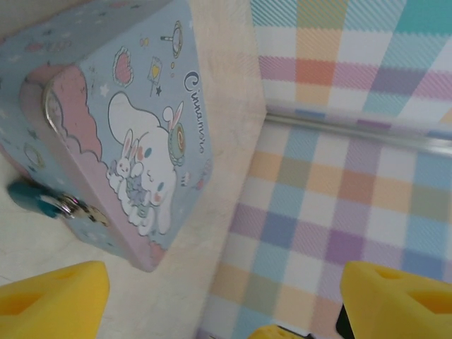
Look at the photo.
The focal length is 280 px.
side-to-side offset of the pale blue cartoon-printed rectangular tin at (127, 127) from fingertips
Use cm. 5.4 cm left, approximately.
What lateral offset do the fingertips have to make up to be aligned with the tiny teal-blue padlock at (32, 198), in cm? Around 11.9 cm left.
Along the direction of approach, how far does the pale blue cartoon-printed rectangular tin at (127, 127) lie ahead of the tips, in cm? The pale blue cartoon-printed rectangular tin at (127, 127) is 8.4 cm ahead.
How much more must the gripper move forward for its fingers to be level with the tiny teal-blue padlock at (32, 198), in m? About 0.078 m, forward only.
